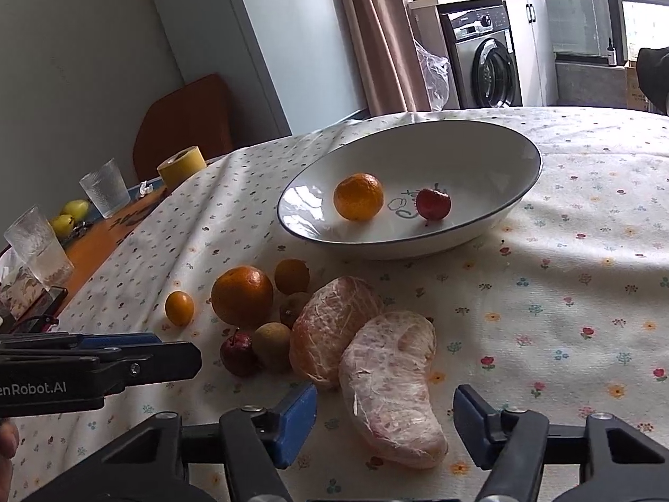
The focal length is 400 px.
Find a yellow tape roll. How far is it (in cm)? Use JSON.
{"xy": [181, 164], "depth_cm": 55.1}
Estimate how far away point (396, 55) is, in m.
1.145
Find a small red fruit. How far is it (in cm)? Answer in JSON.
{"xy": [433, 204], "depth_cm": 27.4}
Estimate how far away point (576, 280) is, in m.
0.212
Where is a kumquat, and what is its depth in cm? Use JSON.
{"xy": [179, 308], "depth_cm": 27.2}
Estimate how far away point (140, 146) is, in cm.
113.0
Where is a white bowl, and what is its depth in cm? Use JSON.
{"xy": [500, 158], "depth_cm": 30.5}
